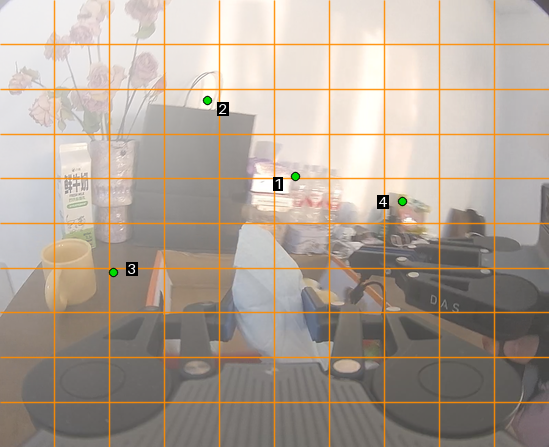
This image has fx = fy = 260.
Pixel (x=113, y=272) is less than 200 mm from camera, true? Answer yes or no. no
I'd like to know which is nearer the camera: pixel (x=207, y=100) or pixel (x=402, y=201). pixel (x=207, y=100)
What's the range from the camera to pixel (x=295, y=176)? about 721 mm
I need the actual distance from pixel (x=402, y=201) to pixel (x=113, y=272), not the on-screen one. about 943 mm
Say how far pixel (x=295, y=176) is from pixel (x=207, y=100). about 324 mm
